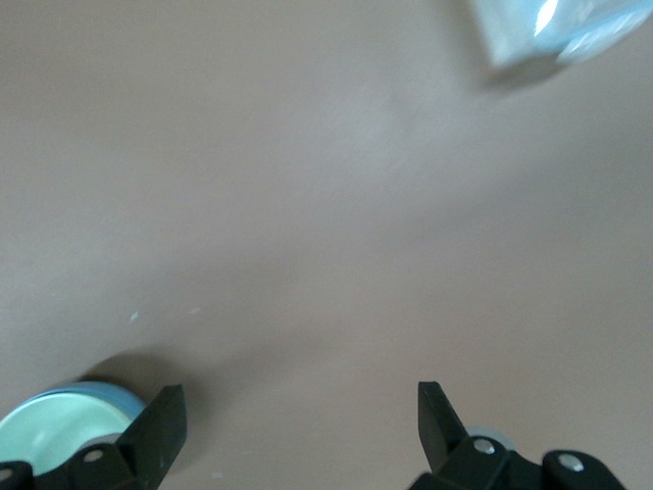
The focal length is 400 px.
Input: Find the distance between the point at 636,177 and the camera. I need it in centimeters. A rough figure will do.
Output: Roughly 42cm.
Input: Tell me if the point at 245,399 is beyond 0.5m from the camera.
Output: No.
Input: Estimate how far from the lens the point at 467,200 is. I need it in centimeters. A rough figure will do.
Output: Roughly 40cm.
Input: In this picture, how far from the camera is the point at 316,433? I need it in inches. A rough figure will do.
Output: Roughly 16in.
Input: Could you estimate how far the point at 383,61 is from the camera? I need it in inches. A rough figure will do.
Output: Roughly 15in.
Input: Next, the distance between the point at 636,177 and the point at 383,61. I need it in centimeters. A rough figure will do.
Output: Roughly 30cm.
